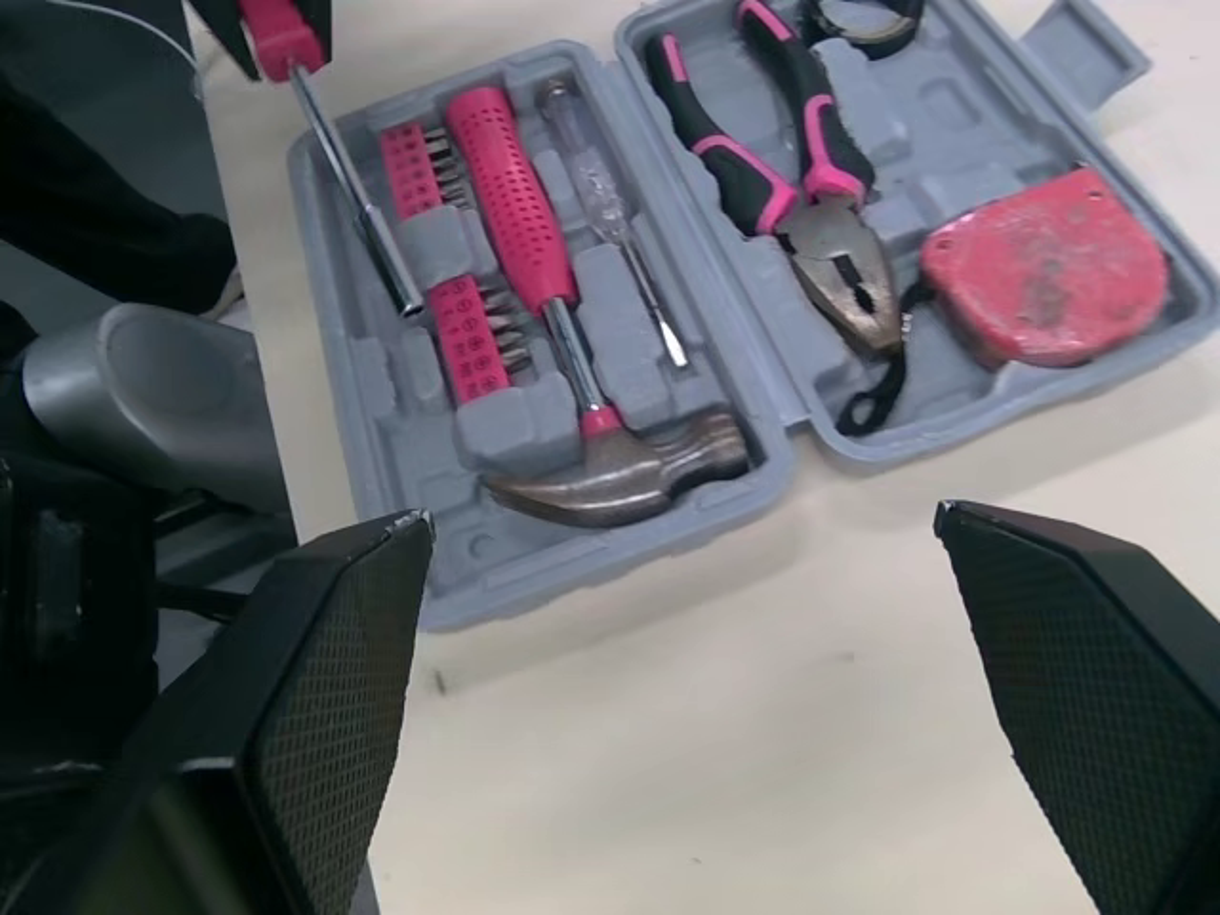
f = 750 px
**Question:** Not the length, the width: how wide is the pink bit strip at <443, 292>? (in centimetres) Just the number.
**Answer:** 1.7

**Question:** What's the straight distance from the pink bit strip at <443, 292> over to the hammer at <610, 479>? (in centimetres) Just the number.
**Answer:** 8.8

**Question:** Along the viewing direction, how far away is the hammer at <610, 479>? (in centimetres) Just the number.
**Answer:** 20.9

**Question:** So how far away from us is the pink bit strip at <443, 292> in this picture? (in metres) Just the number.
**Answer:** 0.244

